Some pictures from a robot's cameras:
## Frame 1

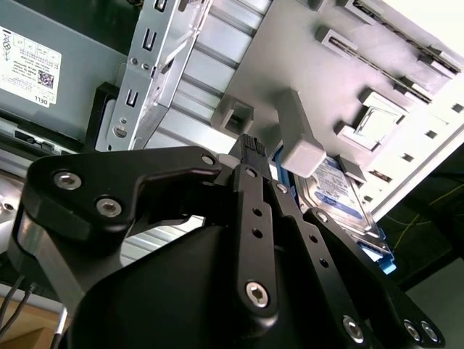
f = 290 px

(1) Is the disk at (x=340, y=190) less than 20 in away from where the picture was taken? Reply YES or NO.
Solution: YES
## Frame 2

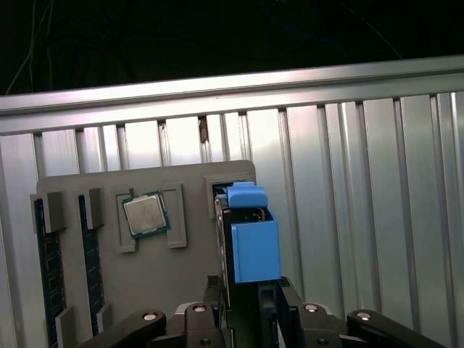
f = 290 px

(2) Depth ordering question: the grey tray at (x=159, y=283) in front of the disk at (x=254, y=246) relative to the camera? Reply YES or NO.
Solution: NO
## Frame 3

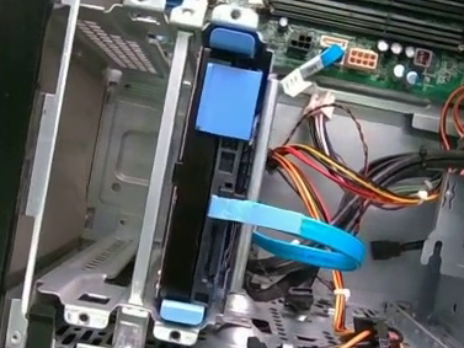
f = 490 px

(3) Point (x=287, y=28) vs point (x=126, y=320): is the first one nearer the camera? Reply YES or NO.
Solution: NO
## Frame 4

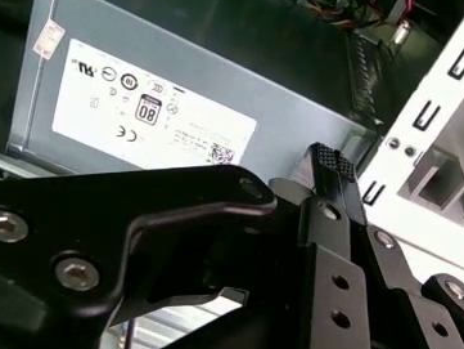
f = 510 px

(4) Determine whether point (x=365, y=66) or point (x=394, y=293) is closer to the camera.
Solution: point (x=394, y=293)
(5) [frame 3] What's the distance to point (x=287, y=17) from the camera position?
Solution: 13 in
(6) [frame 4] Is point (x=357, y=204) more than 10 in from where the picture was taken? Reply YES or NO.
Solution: NO
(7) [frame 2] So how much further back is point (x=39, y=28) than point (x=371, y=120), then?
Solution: 30 in
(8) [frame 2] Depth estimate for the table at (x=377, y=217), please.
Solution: 12 in
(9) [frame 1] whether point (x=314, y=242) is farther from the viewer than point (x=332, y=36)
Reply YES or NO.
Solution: NO
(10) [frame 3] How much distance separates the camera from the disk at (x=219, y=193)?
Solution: 7 in
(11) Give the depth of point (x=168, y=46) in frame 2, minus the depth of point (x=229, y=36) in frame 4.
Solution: 33 in
